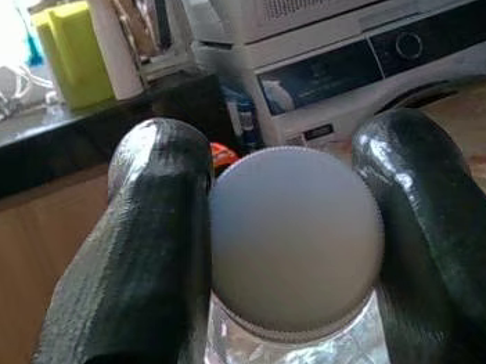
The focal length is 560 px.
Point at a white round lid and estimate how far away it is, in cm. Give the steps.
Pixel: (294, 216)
Endpoints: (295, 148), (299, 340)
Apparent size = sqrt((299 - 295)^2 + (340 - 148)^2) = 192 px
True size ≈ 2.9 cm
Depth = focal length * true size / apparent size = 560 * 2.9 / 192 = 8.5 cm
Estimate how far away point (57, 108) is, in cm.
119.9
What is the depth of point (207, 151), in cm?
9.4
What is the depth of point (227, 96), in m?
1.065
